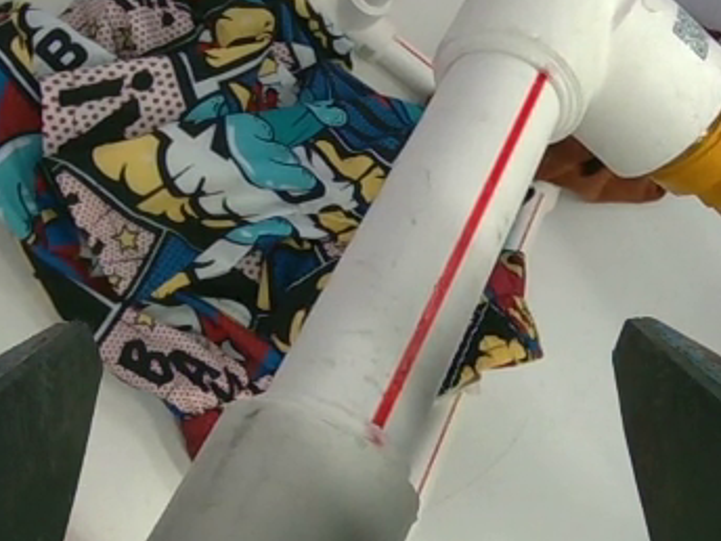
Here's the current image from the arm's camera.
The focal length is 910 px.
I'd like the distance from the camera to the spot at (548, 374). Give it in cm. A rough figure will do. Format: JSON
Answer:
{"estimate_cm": 67}
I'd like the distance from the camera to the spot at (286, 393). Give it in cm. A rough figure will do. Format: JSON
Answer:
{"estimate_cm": 14}
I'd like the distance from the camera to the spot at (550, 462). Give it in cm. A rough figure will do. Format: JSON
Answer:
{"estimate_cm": 65}
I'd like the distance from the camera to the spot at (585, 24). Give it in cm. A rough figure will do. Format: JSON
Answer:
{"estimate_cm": 18}
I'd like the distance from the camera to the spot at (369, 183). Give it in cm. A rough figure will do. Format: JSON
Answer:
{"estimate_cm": 59}
